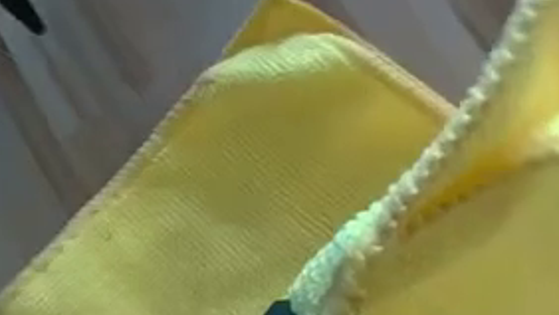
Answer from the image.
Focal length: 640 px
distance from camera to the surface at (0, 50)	8.6 inches.
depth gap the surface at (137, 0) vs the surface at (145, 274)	1.5 inches.
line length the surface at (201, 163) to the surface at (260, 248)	1.2 inches.
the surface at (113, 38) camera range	8.4 inches.
